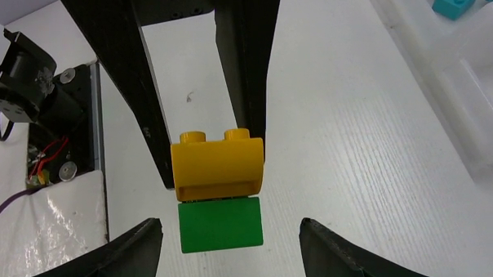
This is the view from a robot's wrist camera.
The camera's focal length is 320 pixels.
**how far the green brick from gripper fingers
Reply in plain English.**
The distance separating the green brick from the fingertips is 2.9 cm.

